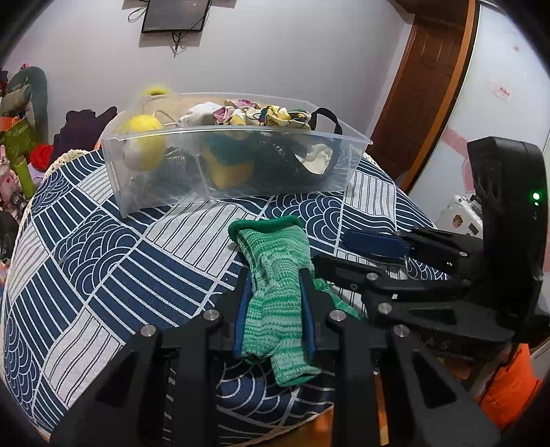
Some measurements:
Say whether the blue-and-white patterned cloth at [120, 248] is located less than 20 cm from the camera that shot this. Yes
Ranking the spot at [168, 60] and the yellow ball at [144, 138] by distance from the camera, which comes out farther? spot at [168, 60]
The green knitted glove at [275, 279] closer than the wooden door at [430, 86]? Yes
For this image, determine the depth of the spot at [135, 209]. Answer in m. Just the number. 0.158
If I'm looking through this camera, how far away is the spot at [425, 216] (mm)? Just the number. 251
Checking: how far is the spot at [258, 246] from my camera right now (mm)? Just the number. 125
